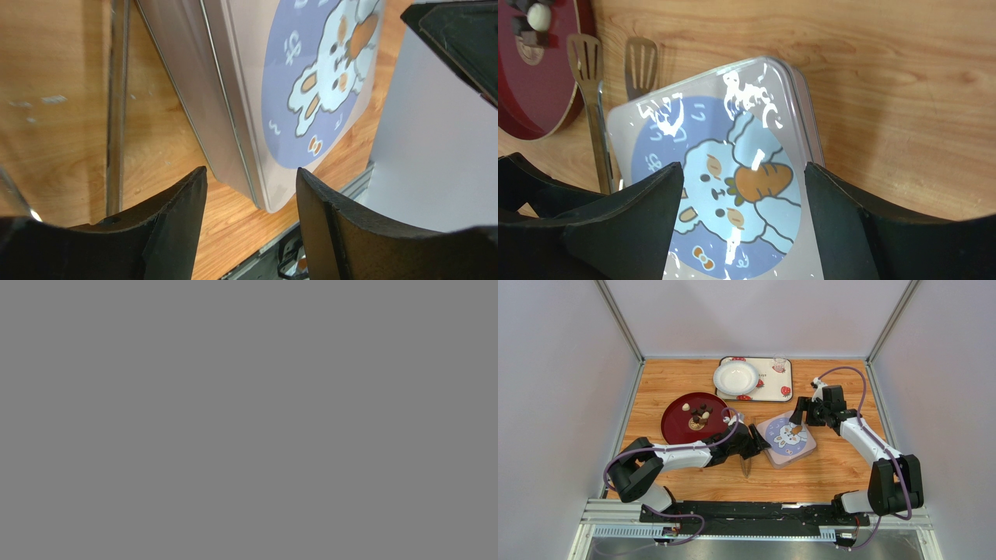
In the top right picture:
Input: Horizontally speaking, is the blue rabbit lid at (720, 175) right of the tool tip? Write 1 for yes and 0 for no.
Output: 0
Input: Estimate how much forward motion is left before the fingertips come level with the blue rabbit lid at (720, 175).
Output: 25 millimeters.
